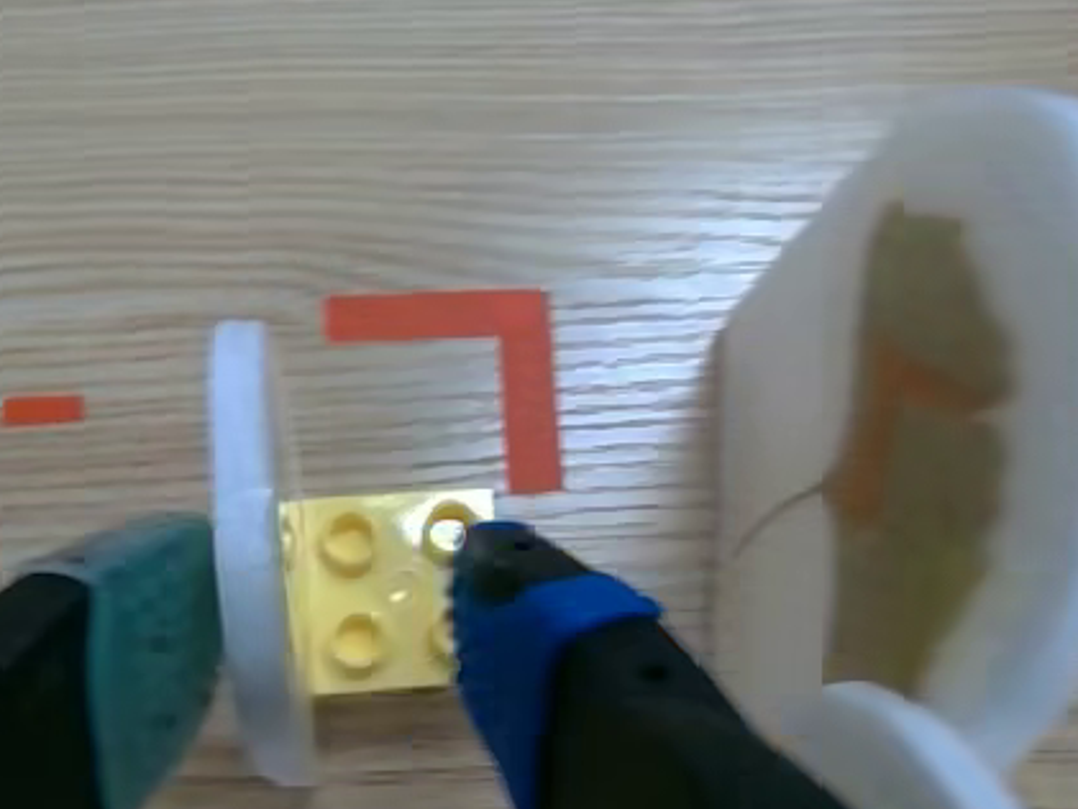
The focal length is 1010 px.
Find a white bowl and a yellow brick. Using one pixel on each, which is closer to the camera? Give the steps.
White bowl: pixel (1066, 224), depth ≈ 10.1 cm
Yellow brick: pixel (375, 587), depth ≈ 16.0 cm
Depths: 10.1 < 16.0
Closer to the camera: white bowl
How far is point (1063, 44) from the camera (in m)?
0.223
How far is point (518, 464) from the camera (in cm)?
19.7
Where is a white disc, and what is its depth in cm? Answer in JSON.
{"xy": [252, 559], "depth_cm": 12.0}
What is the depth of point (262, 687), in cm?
11.8
